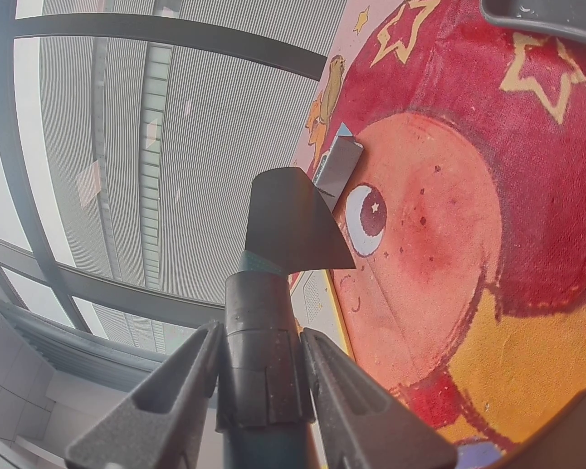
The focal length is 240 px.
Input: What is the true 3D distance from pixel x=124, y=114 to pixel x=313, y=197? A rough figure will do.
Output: Around 0.89 m
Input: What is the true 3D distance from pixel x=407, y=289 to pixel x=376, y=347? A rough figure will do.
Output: Around 0.04 m
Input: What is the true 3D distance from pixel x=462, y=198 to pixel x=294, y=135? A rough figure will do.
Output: Around 0.78 m
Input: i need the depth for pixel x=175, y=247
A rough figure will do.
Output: Around 1.09 m
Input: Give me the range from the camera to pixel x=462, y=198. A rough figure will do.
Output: Around 0.11 m
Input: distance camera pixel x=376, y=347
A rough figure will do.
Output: Around 0.15 m
